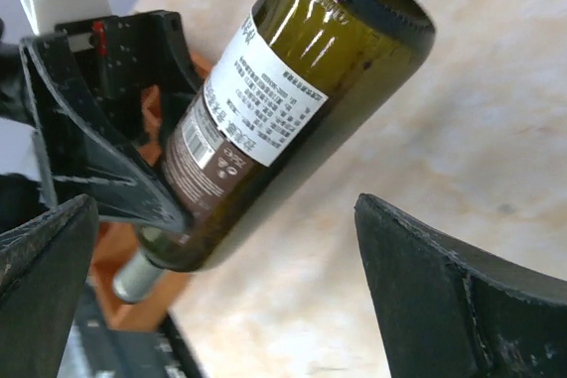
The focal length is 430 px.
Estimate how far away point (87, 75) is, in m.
0.262
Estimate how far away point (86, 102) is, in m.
0.221
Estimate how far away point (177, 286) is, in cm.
42.9
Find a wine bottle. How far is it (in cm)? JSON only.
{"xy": [330, 45], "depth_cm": 15.8}
